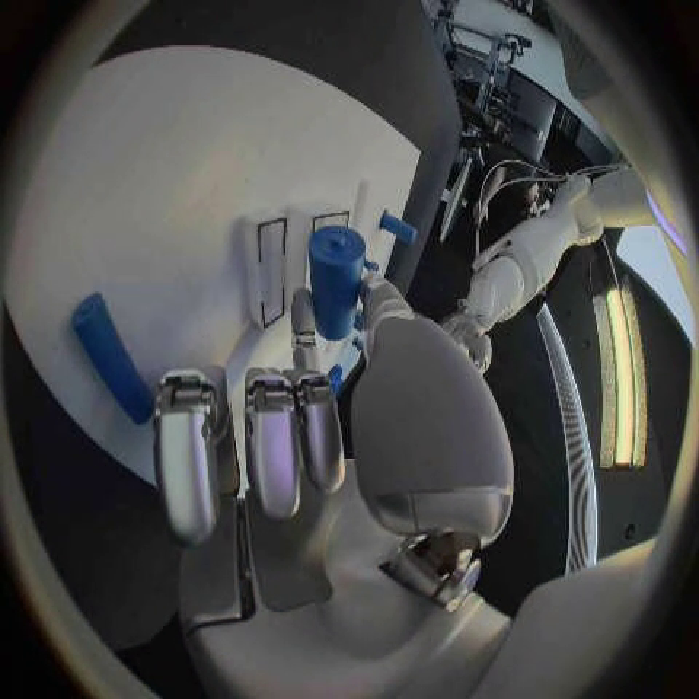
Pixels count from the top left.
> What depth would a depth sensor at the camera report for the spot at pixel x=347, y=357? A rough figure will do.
Approximately 0.39 m.
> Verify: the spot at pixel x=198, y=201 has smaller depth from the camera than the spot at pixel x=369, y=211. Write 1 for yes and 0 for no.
1
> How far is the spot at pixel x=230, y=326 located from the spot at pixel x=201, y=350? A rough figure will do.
Approximately 0.02 m.
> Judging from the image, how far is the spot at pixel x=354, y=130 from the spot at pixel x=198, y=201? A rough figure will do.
Approximately 0.12 m.
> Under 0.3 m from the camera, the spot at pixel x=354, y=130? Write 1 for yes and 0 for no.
1
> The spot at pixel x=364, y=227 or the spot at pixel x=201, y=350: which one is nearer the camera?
The spot at pixel x=201, y=350.
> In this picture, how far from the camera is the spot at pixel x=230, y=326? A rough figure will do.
Approximately 0.11 m.
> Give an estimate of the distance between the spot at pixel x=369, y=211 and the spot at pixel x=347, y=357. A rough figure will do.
Approximately 0.24 m.
